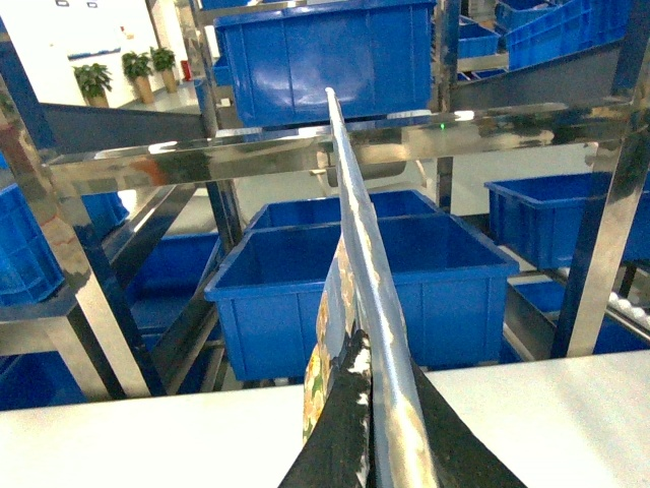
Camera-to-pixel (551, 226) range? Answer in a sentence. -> The depth is 96.2cm.
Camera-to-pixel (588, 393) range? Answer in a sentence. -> The depth is 53.1cm.
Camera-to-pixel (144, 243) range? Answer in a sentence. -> The depth is 78.0cm.
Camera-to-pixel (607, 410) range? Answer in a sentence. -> The depth is 50.8cm.
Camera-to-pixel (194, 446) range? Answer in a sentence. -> The depth is 52.8cm.
